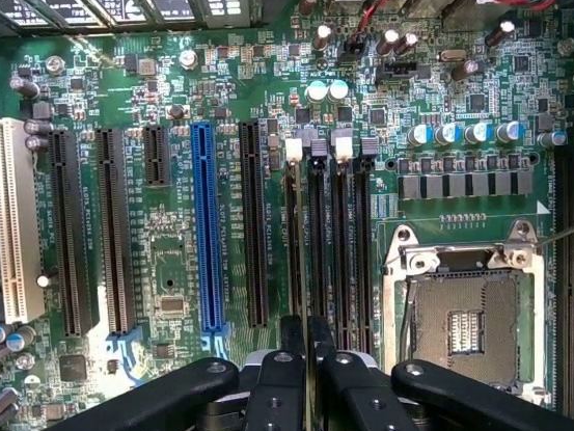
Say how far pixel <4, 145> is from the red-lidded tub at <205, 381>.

I don't see the red-lidded tub anywhere in the frame.

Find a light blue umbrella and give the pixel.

I can't answer that: there isn't a light blue umbrella in the photo.

i need the depth for the empty processor socket

19 centimetres from the camera.

